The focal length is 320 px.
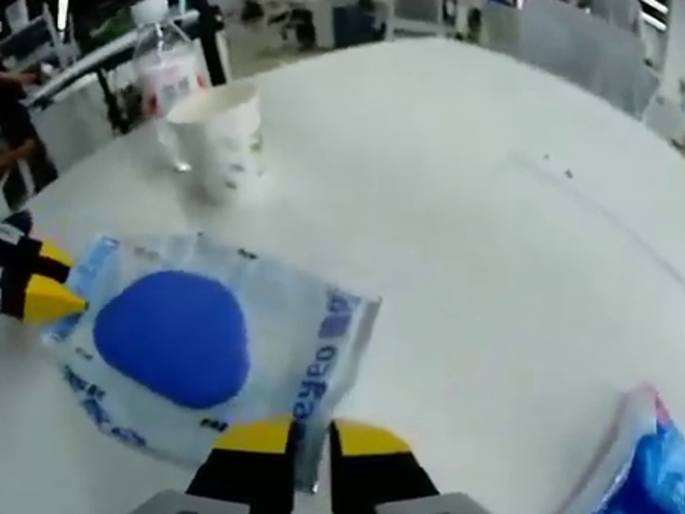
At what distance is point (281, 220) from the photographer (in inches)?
8.81

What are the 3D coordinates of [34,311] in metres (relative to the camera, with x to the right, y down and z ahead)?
(-0.196, 0.032, 0.132)

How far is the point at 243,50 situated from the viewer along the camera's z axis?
3569 millimetres

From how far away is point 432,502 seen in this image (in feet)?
0.191

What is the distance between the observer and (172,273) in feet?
0.587

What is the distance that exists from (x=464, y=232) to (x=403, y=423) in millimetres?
135

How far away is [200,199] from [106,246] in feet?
0.290

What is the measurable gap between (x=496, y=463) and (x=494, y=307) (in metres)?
0.088

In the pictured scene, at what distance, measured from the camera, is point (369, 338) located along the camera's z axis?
0.158 meters

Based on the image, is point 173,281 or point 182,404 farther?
point 173,281

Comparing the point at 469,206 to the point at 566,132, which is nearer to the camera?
the point at 469,206

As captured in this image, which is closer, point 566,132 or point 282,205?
point 282,205

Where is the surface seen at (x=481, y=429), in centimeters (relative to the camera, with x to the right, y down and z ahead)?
(6.8, 8.0, 12.7)

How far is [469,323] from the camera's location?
6.51 inches

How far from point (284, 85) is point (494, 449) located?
49.5 cm

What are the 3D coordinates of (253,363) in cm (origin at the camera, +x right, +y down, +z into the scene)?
(-4.3, 5.2, 14.7)

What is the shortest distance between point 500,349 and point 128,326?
21.1 centimetres

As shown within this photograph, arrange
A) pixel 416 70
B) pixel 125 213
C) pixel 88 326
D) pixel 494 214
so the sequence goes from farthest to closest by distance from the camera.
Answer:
pixel 416 70
pixel 125 213
pixel 494 214
pixel 88 326

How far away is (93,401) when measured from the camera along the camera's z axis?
12.9cm

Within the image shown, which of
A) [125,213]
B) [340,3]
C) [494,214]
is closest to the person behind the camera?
[494,214]

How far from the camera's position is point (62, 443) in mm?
109

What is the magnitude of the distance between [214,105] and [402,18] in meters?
2.740

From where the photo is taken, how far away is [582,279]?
0.182m
